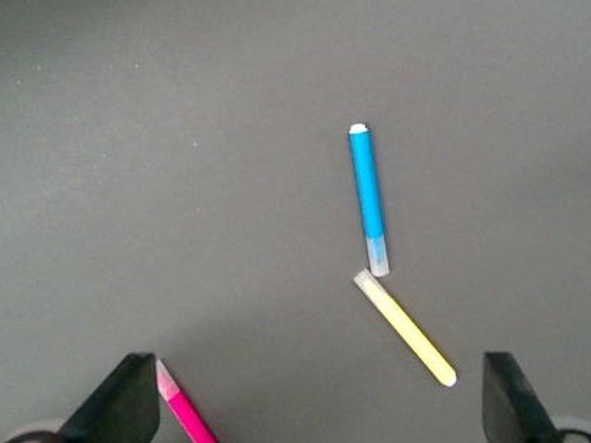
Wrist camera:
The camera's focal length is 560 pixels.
> Pick the farther one: the blue marker at (370, 199) or the pink marker at (193, 420).
The pink marker.
> From where this photo was taken, how far away is the spot at pixel (283, 299), in cm? A rough figure will do.
I'd say 52 cm.
> What's the distance from my viewpoint to the spot at pixel (213, 381), in cm? A rough figure will do.
Close to 54 cm.
> Measure the spot at pixel (213, 381) to the pink marker at (193, 420), straight line. Report lengths in cm. A rough figure will do.
Best guess: 4 cm.
> Check whether the distance from the camera to the spot at pixel (482, 226) exceeds 30 cm.
yes
> Estimate how far the blue marker at (370, 199) lies from the spot at pixel (283, 299) in the physical scene. Report lengths in cm. A rough figure will do.
roughly 12 cm
